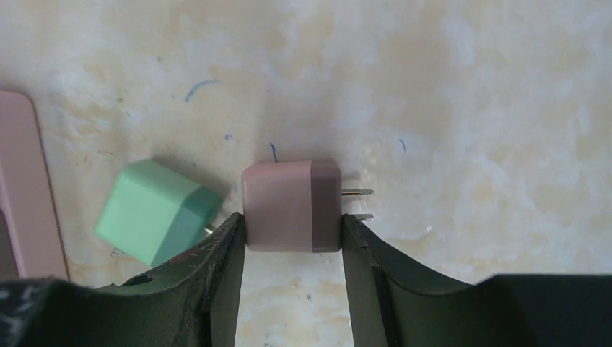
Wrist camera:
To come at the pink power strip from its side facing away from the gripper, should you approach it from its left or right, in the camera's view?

Left

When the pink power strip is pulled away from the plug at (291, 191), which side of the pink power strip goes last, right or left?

Right

